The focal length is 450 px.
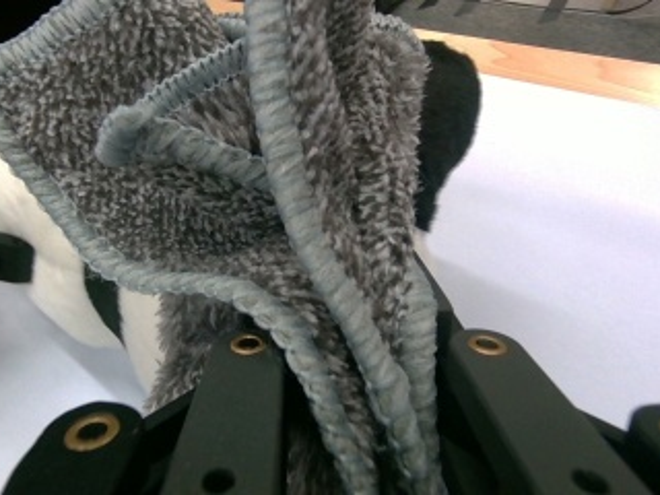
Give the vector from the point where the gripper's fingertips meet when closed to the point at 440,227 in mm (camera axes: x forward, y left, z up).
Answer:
(150, -61, 18)

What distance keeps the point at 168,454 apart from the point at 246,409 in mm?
16

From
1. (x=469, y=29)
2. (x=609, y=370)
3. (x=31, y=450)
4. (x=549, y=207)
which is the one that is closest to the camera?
(x=31, y=450)

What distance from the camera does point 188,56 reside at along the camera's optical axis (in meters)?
0.087

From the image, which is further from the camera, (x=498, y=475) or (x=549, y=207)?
(x=549, y=207)

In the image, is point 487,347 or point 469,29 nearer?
point 487,347

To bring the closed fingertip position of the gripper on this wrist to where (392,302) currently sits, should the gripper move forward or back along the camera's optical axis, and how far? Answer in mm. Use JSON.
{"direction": "back", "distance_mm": 35}

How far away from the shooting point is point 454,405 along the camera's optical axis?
0.073 m

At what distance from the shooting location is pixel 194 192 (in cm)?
8.6

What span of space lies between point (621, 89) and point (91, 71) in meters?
0.345

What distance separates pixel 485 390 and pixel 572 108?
0.285m

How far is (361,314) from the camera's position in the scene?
0.240ft

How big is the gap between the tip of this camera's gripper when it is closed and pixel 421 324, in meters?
0.038

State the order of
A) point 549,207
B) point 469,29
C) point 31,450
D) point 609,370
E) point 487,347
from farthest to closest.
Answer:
point 469,29 > point 549,207 > point 609,370 > point 487,347 > point 31,450

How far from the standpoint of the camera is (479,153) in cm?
28.6

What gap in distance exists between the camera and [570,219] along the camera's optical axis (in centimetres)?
24.8

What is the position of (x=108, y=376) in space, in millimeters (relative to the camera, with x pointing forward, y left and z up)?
(254, 130, -76)

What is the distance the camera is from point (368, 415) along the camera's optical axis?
0.073 meters

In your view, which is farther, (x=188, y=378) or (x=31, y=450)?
(x=188, y=378)

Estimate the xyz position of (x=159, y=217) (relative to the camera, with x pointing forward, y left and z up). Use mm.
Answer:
(87, 34, 6)

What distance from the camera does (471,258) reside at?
24.8 centimetres

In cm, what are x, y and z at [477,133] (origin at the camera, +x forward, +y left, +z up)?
(29.6, -9.5, 7.4)

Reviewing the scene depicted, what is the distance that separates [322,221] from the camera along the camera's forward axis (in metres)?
0.075

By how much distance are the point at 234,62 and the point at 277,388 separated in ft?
0.187

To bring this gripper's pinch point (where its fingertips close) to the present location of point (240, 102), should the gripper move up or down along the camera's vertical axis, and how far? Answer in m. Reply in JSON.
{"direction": "up", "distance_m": 0.034}

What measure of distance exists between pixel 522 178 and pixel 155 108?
0.238 meters

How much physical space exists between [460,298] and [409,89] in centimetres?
16.5
